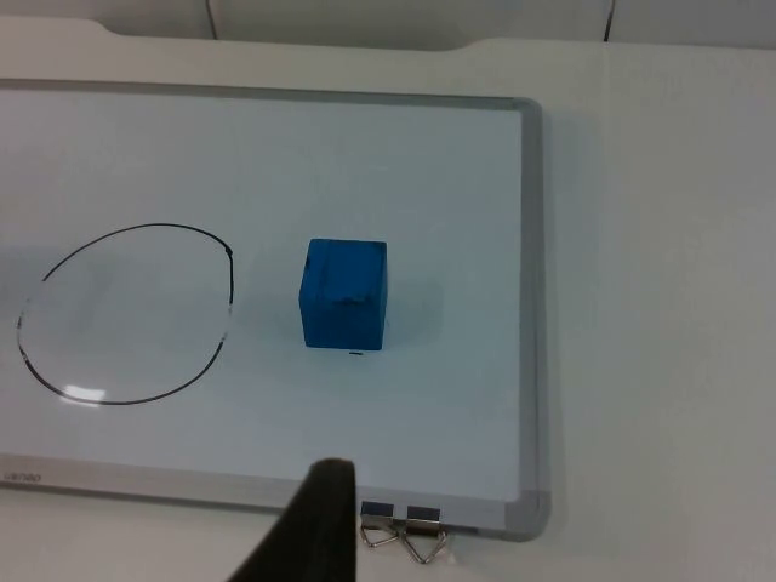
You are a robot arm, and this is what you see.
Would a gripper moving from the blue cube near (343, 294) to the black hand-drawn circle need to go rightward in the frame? No
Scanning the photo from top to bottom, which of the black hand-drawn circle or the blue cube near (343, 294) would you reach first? The blue cube
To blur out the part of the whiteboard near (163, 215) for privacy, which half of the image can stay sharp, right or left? Right
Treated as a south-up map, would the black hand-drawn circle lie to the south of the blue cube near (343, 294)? No
